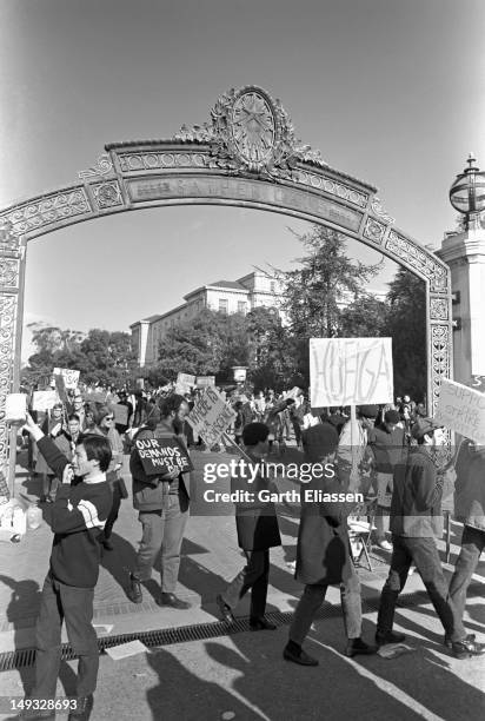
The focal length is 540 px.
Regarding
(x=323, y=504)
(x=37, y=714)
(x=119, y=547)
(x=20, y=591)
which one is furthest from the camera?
(x=119, y=547)

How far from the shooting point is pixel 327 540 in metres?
4.00

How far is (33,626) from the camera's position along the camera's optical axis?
180 inches

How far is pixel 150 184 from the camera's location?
342 inches

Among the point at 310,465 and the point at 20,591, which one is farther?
the point at 20,591

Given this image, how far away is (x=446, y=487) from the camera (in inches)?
243

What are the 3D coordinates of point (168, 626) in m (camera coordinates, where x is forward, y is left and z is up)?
(4.57, 0.62, -2.24)

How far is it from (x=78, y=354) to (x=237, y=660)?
64192mm

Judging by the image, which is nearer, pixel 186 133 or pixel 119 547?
pixel 119 547

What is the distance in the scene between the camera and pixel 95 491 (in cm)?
328

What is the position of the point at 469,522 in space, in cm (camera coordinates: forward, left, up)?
(442, -185, -132)

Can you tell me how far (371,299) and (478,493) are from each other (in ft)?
63.9

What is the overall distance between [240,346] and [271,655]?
52416 millimetres

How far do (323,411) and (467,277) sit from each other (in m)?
4.98

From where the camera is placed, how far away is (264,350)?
1276 inches

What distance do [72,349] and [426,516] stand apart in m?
68.3

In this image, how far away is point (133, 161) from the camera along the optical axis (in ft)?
28.2

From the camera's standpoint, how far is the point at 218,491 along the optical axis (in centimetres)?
574

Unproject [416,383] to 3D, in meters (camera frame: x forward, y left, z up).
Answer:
(26.62, -8.54, -1.13)

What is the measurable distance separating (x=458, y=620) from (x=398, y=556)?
0.62 meters

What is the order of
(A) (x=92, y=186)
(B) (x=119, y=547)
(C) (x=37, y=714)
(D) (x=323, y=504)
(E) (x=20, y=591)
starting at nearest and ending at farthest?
1. (C) (x=37, y=714)
2. (D) (x=323, y=504)
3. (E) (x=20, y=591)
4. (B) (x=119, y=547)
5. (A) (x=92, y=186)

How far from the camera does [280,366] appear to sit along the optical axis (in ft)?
84.0

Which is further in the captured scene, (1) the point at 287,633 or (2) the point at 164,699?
(1) the point at 287,633
